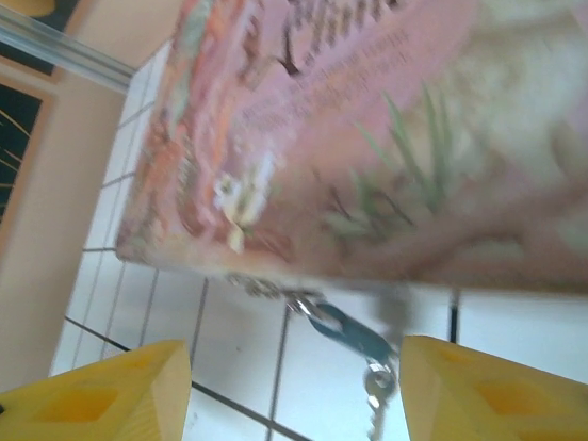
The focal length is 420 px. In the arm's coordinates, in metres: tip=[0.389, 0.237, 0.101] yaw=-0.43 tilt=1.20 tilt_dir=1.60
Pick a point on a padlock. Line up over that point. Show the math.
Padlock: pixel (355, 332)
Where the gripper would land: (310, 362)
Error right in the picture ~ -0.032 m (measured in the arm's xy plane; from this camera angle, the point appears right of the landing spot)
Error up in the picture ~ 0.020 m
Picture right, in the arm's axes = (cos(yaw), sin(yaw)) = (cos(-0.43), sin(-0.43)) = (0.909, -0.417)
Picture up, in the arm's axes = (-sin(yaw), cos(yaw)) = (0.417, 0.909)
Move = error right * picture right + error up * picture up = -0.032 * (0.909, -0.417) + 0.020 * (0.417, 0.909) = (-0.021, 0.032) m
Target = tip + move = (0.389, 0.237) + (-0.021, 0.032) = (0.368, 0.269) m
Distance to move = sqrt((-0.021)**2 + 0.032**2) = 0.038 m
Already lined up (within 0.02 m)? 0.038 >= 0.02, so no
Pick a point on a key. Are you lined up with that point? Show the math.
Key: pixel (376, 408)
Where the gripper would land: (310, 362)
Error right in the picture ~ -0.052 m (measured in the arm's xy plane; from this camera angle, the point appears right of the landing spot)
Error up in the picture ~ -0.003 m
Picture right, in the arm's axes = (cos(yaw), sin(yaw)) = (cos(-0.43), sin(-0.43)) = (0.909, -0.417)
Picture up, in the arm's axes = (-sin(yaw), cos(yaw)) = (0.417, 0.909)
Move = error right * picture right + error up * picture up = -0.052 * (0.909, -0.417) + (-0.003) * (0.417, 0.909) = (-0.049, 0.019) m
Target = tip + move = (0.389, 0.237) + (-0.049, 0.019) = (0.340, 0.256) m
Distance to move = sqrt((-0.049)**2 + 0.019**2) = 0.053 m
Lined up (within 0.02 m)? 0.053 >= 0.02, so no
